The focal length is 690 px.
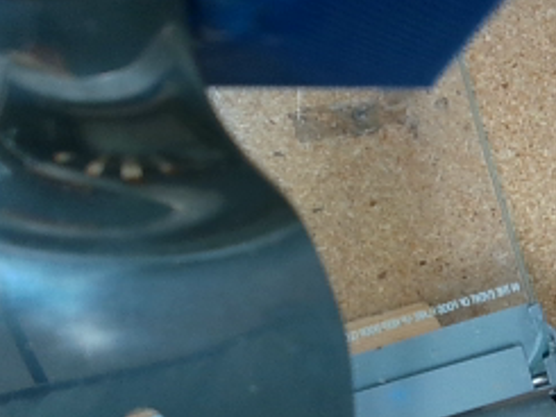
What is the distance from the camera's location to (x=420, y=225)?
246 mm

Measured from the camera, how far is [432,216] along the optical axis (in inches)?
9.69

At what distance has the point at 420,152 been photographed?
24.2 cm

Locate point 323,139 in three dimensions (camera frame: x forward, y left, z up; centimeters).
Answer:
(24.0, -1.6, 2.4)

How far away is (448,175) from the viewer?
0.800ft

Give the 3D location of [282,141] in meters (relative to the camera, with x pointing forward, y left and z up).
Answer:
(0.239, -0.002, 0.023)

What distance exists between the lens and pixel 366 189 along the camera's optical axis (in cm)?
24.4

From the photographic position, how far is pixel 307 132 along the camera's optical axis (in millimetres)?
239

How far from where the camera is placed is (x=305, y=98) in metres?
0.236

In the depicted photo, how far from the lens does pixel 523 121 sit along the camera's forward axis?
0.781 ft

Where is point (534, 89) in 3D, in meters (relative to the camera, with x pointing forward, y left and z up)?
(0.236, -0.086, 0.040)

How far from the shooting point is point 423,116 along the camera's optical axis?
0.239 metres
